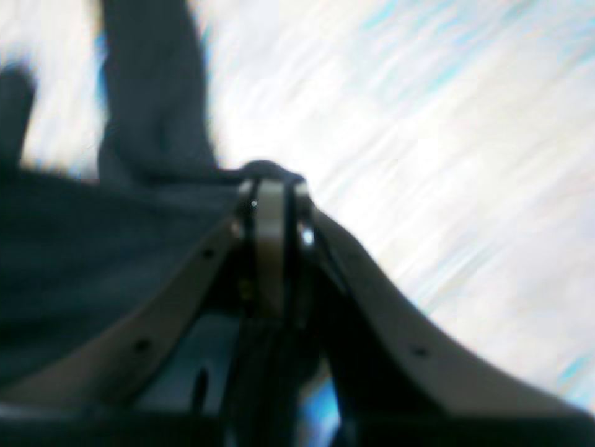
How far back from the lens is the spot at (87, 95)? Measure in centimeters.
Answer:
approximately 28.6 cm
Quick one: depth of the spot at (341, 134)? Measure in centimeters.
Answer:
approximately 24.7 cm
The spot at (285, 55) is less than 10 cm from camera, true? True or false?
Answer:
false
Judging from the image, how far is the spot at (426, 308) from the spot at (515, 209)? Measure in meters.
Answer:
approximately 0.083 m
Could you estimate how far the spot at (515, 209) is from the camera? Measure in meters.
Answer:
approximately 0.217 m
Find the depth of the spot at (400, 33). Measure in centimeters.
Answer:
approximately 26.3 cm
